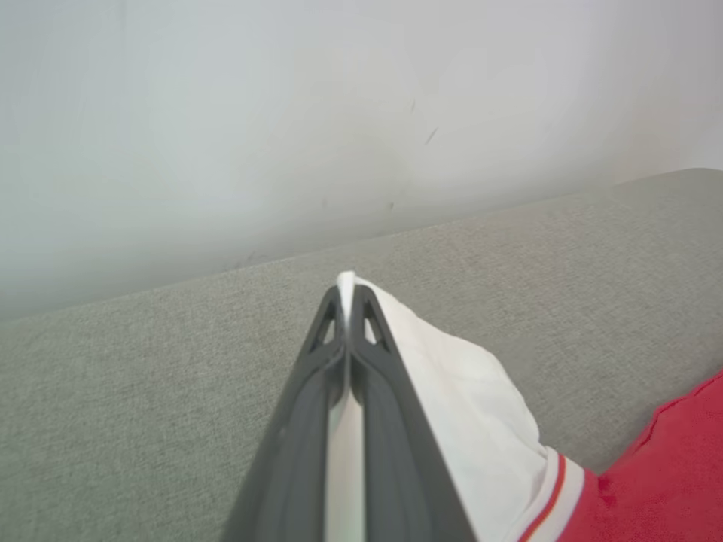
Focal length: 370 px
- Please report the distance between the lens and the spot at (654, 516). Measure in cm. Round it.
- ~16 centimetres
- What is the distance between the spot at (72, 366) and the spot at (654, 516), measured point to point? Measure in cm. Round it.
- ~27 centimetres
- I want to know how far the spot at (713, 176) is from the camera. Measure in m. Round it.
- ~0.44 metres
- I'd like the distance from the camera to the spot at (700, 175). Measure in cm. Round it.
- ~44 centimetres
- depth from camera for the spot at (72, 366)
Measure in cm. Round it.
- ~17 centimetres
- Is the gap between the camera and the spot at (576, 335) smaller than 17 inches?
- Yes
